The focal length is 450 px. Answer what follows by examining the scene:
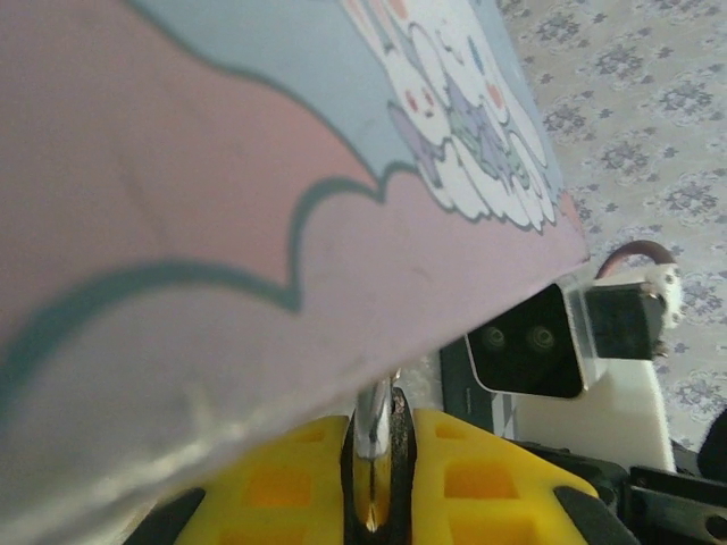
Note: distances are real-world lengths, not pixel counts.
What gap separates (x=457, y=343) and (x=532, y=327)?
0.706ft

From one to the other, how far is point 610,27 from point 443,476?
2.095 feet

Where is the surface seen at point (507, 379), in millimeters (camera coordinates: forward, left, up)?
(157, -49, -38)

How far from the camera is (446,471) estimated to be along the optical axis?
0.219 feet

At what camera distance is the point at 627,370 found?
143 mm

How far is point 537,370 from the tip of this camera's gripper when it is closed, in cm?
7.8

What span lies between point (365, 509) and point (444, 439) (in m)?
0.02

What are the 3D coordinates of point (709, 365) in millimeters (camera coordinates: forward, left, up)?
(513, -396, -107)

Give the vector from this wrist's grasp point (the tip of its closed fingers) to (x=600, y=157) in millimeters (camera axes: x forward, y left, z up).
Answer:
(457, -286, 179)

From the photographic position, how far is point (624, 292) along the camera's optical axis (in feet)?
0.44

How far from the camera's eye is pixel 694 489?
0.410ft

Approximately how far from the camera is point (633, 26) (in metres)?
0.53

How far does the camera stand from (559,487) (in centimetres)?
6.1

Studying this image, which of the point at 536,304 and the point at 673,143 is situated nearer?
the point at 536,304

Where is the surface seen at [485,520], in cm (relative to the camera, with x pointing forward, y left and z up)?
(5.7, -1.5, -3.2)

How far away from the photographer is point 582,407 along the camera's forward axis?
0.496 ft

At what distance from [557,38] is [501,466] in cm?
63.1

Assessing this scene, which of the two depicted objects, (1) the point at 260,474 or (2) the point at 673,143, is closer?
(1) the point at 260,474

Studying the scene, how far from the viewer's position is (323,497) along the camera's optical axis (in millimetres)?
60

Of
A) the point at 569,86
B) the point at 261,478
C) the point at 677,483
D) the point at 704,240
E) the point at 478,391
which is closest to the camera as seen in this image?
the point at 261,478

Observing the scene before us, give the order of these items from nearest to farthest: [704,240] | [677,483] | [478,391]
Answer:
1. [677,483]
2. [478,391]
3. [704,240]

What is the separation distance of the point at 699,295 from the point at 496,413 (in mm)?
328

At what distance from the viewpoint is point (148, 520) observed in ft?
0.18

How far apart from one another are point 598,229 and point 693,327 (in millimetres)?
156

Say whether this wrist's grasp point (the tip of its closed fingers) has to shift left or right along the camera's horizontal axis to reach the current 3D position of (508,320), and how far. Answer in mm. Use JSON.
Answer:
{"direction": "right", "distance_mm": 47}

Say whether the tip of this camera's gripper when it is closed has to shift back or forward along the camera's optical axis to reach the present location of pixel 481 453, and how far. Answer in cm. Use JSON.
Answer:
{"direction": "back", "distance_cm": 2.1}
